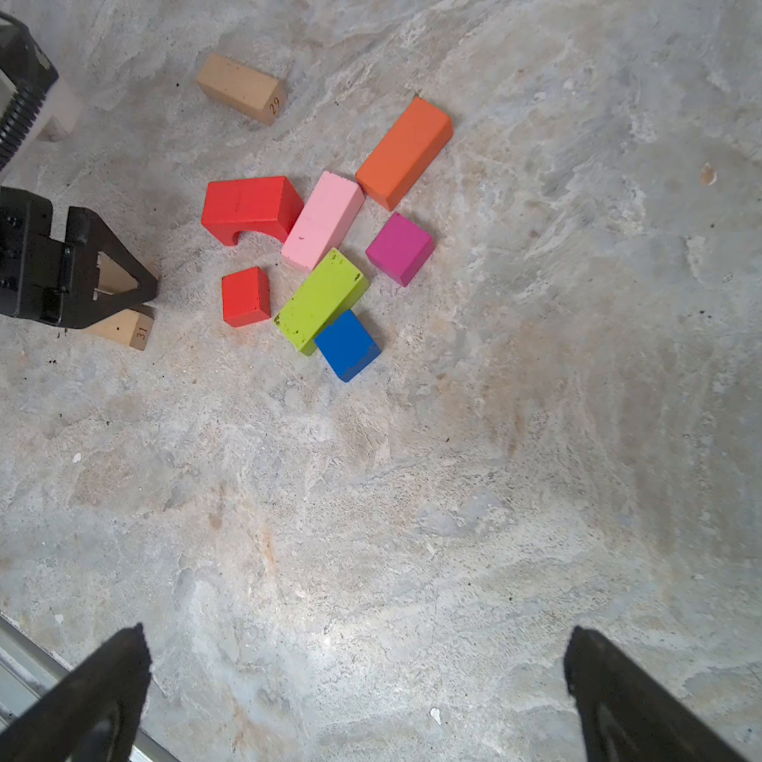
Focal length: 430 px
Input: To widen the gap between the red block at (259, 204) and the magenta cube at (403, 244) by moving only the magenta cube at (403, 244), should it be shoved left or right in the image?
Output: right
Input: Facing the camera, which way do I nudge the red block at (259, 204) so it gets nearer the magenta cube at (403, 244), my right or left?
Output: left
